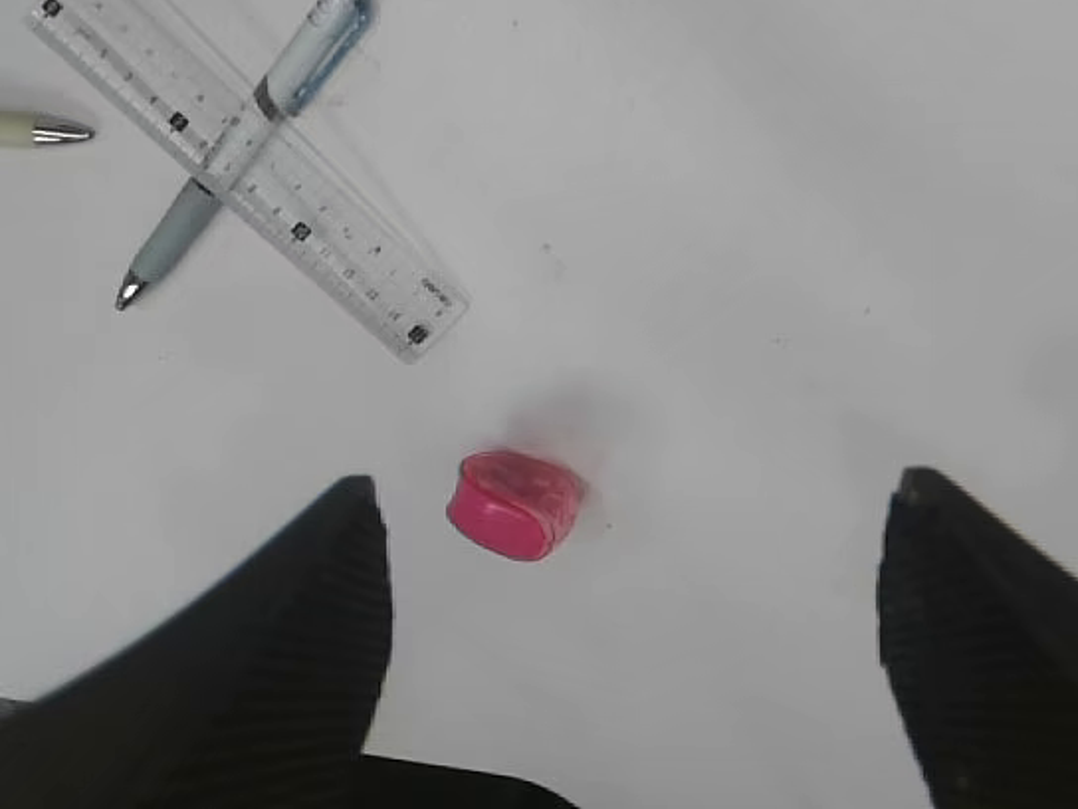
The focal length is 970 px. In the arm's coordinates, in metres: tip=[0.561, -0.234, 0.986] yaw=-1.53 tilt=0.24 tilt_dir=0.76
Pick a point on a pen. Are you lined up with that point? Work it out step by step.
Pen: pixel (341, 16)
Spot straight below the gripper: (714, 226)
Gap right in the image ≈ -0.116 m
Gap up in the image ≈ 0.064 m
Image right, in the arm's axes = (cos(yaw), sin(yaw)) = (cos(-1.53), sin(-1.53)) = (0.041, -0.999)
Image up, in the arm's axes = (-sin(yaw), cos(yaw)) = (0.999, 0.041)
Move = gap right · image right + gap up · image up = -0.116 · (0.041, -0.999) + 0.064 · (0.999, 0.041) = (0.059, 0.119) m
Target = tip + move = (0.561, -0.234) + (0.059, 0.119) = (0.620, -0.115) m
Length of the move = √(0.059² + 0.119²) = 0.133 m
Lined up (within 0.02 m)? 0.133 ≥ 0.02, so no
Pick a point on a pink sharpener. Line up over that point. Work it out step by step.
Pink sharpener: pixel (518, 502)
Spot straight below the gripper: (714, 226)
Gap right in the image ≈ -0.056 m
Gap up in the image ≈ -0.081 m
Image right, in the arm's axes = (cos(yaw), sin(yaw)) = (cos(-1.53), sin(-1.53)) = (0.041, -0.999)
Image up, in the arm's axes = (-sin(yaw), cos(yaw)) = (0.999, 0.041)
Move = gap right · image right + gap up · image up = -0.056 · (0.041, -0.999) + (-0.081) · (0.999, 0.041) = (-0.083, 0.053) m
Target = tip + move = (0.561, -0.234) + (-0.083, 0.053) = (0.478, -0.181) m
Length of the move = √((-0.083)² + 0.053²) = 0.098 m
Lined up before the move (within 0.02 m)? 0.098 ≥ 0.02, so no
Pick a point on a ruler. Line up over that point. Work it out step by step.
Ruler: pixel (100, 14)
Spot straight below the gripper: (714, 226)
Gap right in the image ≈ -0.192 m
Gap up in the image ≈ 0.065 m
Image right, in the arm's axes = (cos(yaw), sin(yaw)) = (cos(-1.53), sin(-1.53)) = (0.041, -0.999)
Image up, in the arm's axes = (-sin(yaw), cos(yaw)) = (0.999, 0.041)
Move = gap right · image right + gap up · image up = -0.192 · (0.041, -0.999) + 0.065 · (0.999, 0.041) = (0.057, 0.194) m
Target = tip + move = (0.561, -0.234) + (0.057, 0.194) = (0.618, -0.040) m
Length of the move = √(0.057² + 0.194²) = 0.202 m
Lined up before the move (within 0.02 m)? 0.202 ≥ 0.02, so no
